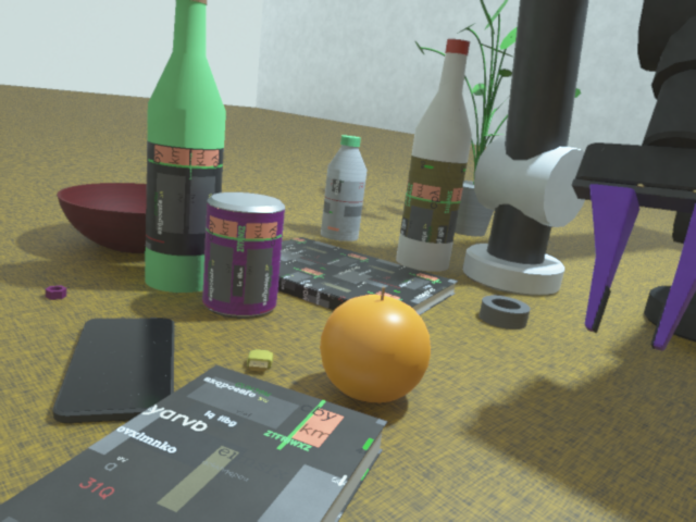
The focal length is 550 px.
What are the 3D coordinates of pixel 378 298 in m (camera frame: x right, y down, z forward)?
(0.023, 0.028, 0.409)

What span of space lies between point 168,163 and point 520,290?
1.466 feet

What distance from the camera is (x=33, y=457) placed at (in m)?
0.314

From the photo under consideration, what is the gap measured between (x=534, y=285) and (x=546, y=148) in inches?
6.70

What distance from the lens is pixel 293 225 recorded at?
36.35 inches

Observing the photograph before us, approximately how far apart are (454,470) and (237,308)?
26.1 cm

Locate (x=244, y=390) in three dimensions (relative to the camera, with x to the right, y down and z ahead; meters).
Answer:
(-0.069, 0.086, 0.367)

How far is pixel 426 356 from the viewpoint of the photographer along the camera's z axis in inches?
15.62

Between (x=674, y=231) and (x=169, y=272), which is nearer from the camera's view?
(x=169, y=272)

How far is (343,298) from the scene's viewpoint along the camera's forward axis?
57.3 cm

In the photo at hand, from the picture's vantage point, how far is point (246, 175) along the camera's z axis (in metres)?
1.370

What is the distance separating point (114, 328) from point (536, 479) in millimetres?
343

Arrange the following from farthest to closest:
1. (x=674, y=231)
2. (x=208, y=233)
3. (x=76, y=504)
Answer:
(x=674, y=231) > (x=208, y=233) > (x=76, y=504)

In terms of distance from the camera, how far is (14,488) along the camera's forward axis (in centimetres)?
28.9

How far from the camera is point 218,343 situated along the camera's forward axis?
1.567 feet

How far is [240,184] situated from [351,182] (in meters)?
0.475

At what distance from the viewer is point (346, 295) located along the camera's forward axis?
0.582 meters

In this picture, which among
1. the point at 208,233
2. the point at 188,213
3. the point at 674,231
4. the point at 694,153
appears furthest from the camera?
the point at 674,231

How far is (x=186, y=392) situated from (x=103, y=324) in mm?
153

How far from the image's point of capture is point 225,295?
52.2 centimetres

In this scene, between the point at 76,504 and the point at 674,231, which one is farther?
the point at 674,231

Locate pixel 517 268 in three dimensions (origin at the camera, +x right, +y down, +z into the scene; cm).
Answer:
(21.4, 0.9, 70.0)
